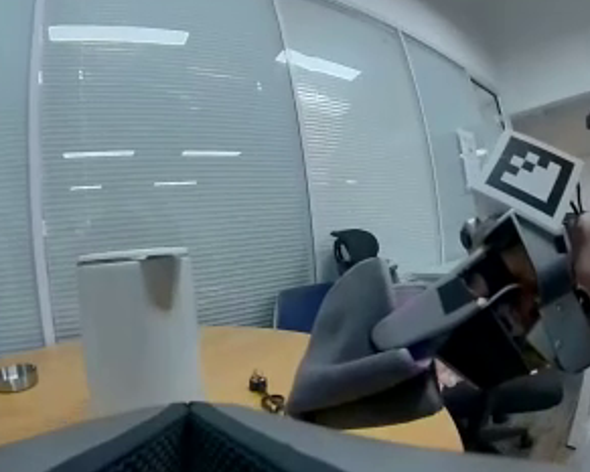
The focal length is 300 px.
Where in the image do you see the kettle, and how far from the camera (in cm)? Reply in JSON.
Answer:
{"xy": [138, 331], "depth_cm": 26.2}

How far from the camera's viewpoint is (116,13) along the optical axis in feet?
3.114

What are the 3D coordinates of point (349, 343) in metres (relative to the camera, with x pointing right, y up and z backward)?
(0.046, -0.085, -0.245)

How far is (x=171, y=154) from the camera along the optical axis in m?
1.047

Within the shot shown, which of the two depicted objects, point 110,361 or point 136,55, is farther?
point 136,55

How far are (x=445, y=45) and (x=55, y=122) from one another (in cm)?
317.8

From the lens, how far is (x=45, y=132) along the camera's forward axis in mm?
777

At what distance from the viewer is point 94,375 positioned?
258 millimetres

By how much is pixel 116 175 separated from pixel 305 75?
1.054 metres

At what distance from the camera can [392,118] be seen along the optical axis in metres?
1.886

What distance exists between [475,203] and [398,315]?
2.710 metres

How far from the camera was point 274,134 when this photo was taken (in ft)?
4.381

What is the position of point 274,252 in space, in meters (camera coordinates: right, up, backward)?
(-0.081, -0.067, -1.282)

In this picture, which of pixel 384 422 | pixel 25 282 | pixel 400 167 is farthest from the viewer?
pixel 400 167

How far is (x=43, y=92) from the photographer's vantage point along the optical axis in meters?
0.774

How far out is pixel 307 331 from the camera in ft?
3.711

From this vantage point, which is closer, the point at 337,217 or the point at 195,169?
the point at 195,169

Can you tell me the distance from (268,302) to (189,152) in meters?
0.679
